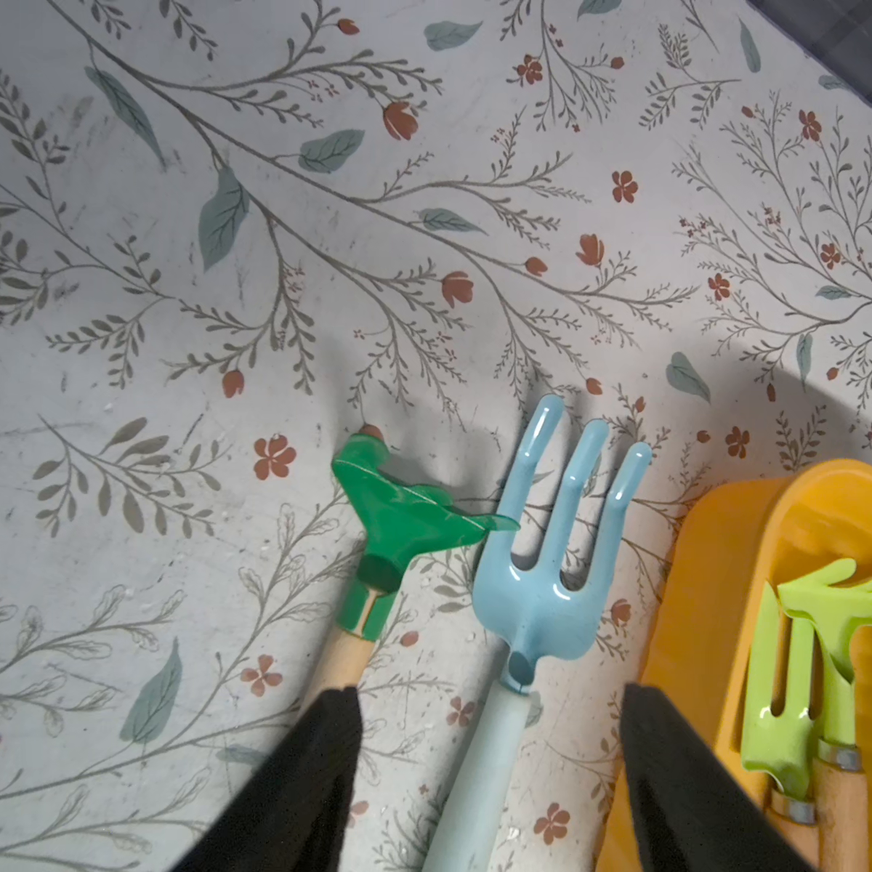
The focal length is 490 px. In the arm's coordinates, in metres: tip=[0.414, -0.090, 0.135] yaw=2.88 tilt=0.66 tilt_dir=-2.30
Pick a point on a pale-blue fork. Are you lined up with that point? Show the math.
Pale-blue fork: pixel (548, 597)
Where the gripper would land if it went straight down: (397, 602)
Offset right in the image ≈ 0.068 m
Offset up in the image ≈ -0.004 m
Image right, in the arm's axes = (cos(yaw), sin(yaw)) = (cos(2.88), sin(2.88)) = (-0.966, 0.259)
Image up, in the arm's axes = (-sin(yaw), cos(yaw)) = (-0.259, -0.966)
Move = offset right × image right + offset up × image up = 0.068 × (-0.966, 0.259) + (-0.004) × (-0.259, -0.966) = (-0.065, 0.021) m
New position = tip + move = (0.414, -0.090) + (-0.065, 0.021) = (0.349, -0.069) m
Length of the move = √((-0.065)² + 0.021²) = 0.068 m
Lined up (within 0.02 m)? 0.068 ≥ 0.02, so no
